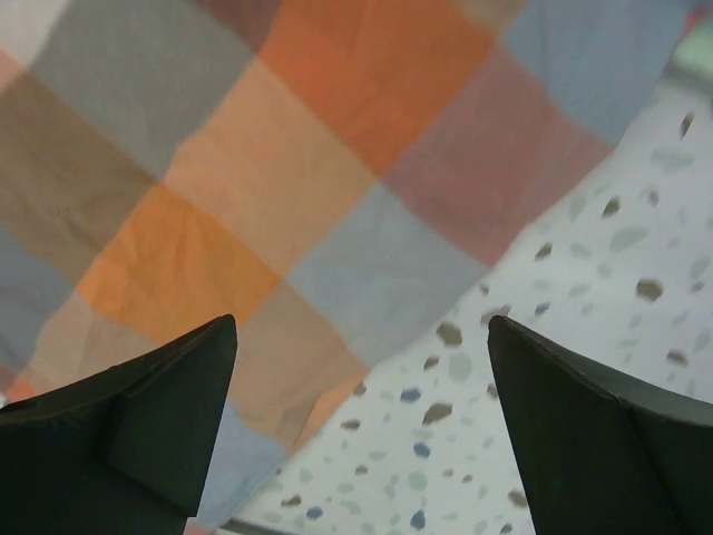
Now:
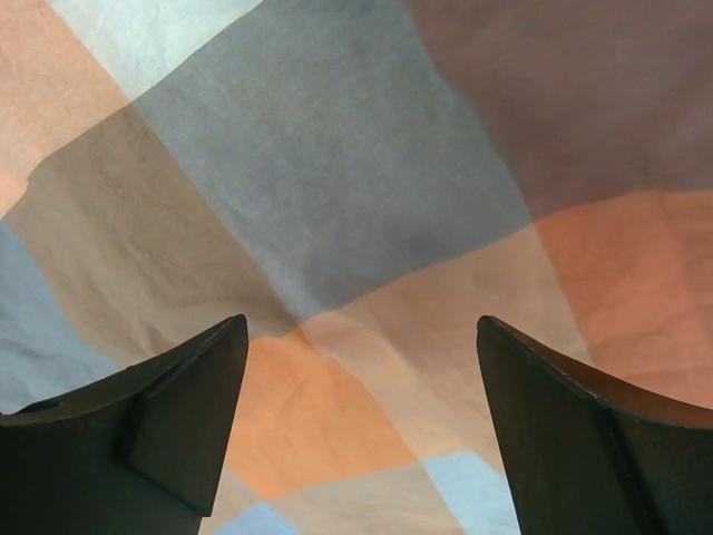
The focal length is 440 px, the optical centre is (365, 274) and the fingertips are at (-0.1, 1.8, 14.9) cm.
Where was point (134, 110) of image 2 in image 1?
[29, 74]
